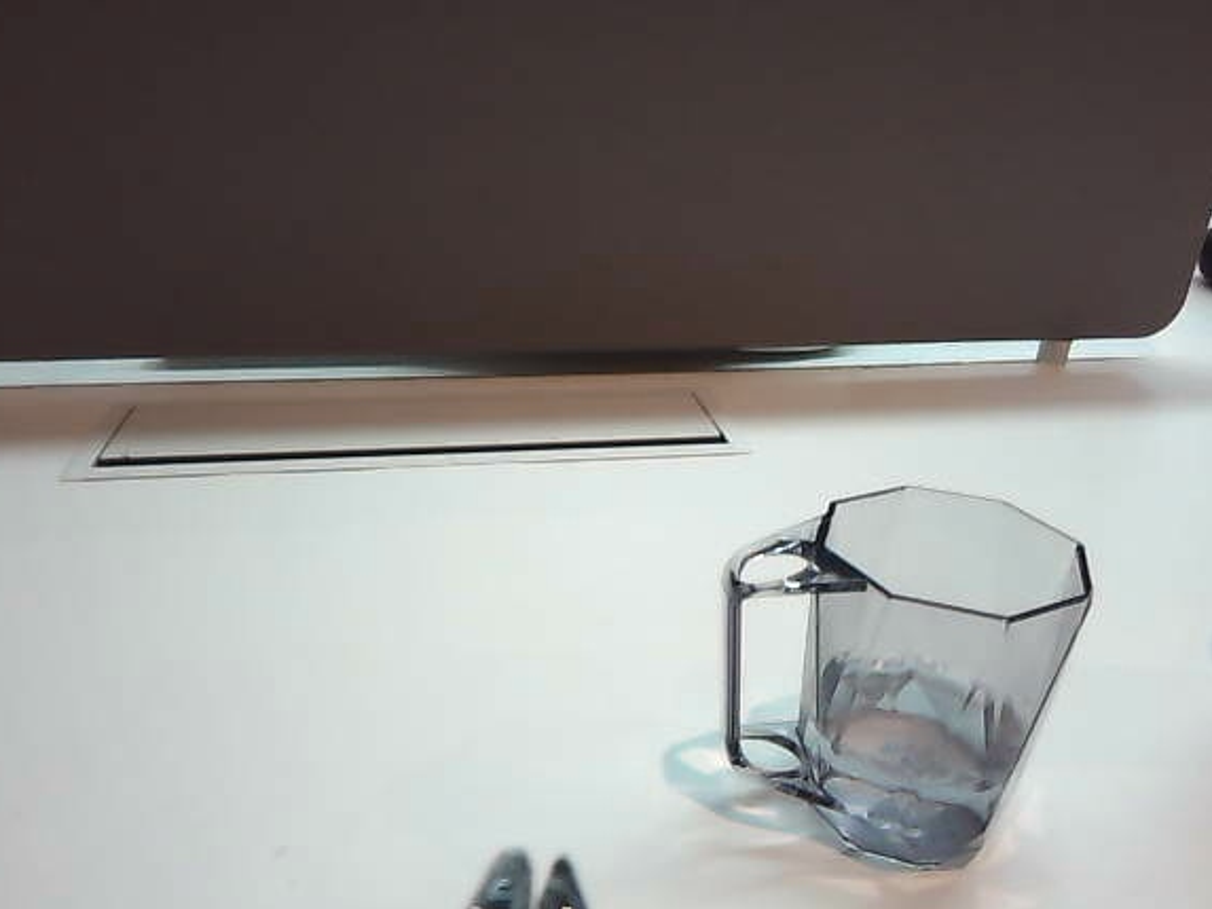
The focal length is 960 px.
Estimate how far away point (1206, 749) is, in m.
0.37
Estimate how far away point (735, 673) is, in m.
0.30
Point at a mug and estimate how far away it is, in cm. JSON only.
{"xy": [912, 762], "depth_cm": 28.7}
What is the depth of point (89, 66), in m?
0.56
